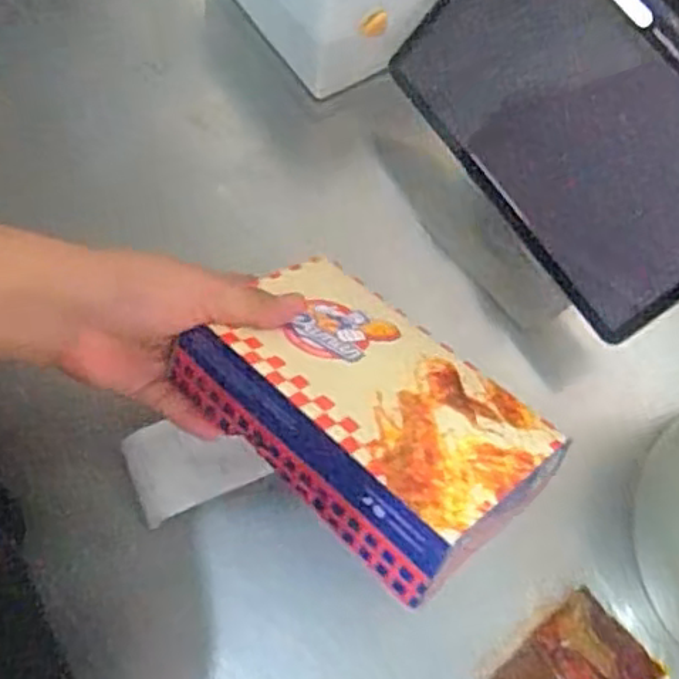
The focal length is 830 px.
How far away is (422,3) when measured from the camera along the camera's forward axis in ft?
1.838

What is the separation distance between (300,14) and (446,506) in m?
0.366

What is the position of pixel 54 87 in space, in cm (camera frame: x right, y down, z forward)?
(-21.3, -18.8, 60.1)

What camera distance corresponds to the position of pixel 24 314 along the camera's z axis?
0.376 metres

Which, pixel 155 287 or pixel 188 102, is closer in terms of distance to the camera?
pixel 155 287

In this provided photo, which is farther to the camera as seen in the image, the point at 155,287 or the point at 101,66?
the point at 101,66

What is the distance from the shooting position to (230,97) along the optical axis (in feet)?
2.055

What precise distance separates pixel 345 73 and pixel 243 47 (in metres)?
0.090

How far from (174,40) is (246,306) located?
0.306m

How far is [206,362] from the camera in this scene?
417 mm

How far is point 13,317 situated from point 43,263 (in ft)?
0.093

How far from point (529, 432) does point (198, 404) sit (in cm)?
17.0

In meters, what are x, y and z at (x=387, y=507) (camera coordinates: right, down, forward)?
(0.020, 0.074, 0.376)

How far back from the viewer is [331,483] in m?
0.393

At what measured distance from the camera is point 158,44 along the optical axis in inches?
24.46

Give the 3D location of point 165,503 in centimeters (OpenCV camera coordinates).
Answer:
(-10.8, 9.9, 50.9)

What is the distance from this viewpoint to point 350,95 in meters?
0.632

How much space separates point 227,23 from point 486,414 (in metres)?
0.397

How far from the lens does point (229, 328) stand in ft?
1.375

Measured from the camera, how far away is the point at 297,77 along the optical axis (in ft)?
2.043
